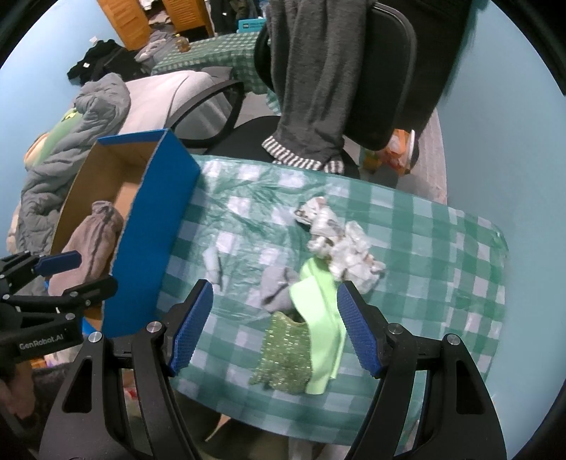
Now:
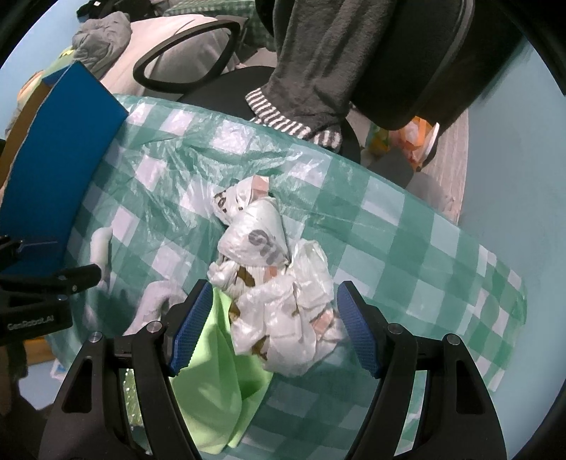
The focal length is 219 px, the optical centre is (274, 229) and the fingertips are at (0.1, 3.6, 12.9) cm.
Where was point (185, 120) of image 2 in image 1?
[254, 171]
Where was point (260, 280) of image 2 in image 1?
[336, 242]
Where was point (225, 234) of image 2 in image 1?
[314, 225]
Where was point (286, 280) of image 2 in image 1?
[348, 239]
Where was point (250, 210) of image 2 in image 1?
[323, 212]
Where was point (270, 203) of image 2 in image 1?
[329, 208]
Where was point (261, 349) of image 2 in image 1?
[345, 275]
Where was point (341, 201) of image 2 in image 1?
[361, 202]
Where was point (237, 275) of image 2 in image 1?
[325, 242]
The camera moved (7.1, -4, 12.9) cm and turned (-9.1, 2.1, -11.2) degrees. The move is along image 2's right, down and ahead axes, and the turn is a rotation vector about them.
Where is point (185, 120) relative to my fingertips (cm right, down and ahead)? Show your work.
In image 1: (254, 171)
Lens distortion: too large to triangulate
Depth: about 18.8 cm
Right of the camera: about -9.0 cm
Down from the camera: about -11.0 cm
From the fingertips = (right, down, depth) - fingertips = (-9.0, -11.0, 18.8) - (0.1, 3.6, 12.9) = (-9.1, -14.6, 5.9) cm
Between the fingers? no
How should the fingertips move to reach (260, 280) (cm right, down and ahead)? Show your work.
In image 1: (336, 242)
Lens distortion: small
With the camera's turn undone = (336, 242) rotated by (9.1, -2.1, 11.2) degrees = (327, 218)
Disparity in x = 327 - 260 = 67 px
Pixels from centre = 327 - 274 = 53 px
Depth = (focal length * move right - pixels from centre * move ahead) / disparity = (219 * 7.1 - 53 * 12.9) / 67 = (1554.9 - 683.7) / 67 = 871.2 / 67 = 13.0 cm
Right of the camera = (x - centre x) * depth / focal length = (260 - 274) * 13.0 / 219 = -0.8 cm
Down from the camera = (y - centre y) * depth / focal length = (280 - 229) * 13.0 / 219 = 3.0 cm
From the fingertips = (right, down, depth) - fingertips = (-0.8, 3.0, 13.0) - (0.1, 3.6, 12.9) = (-0.9, -0.6, 0.1) cm
Between the fingers? yes
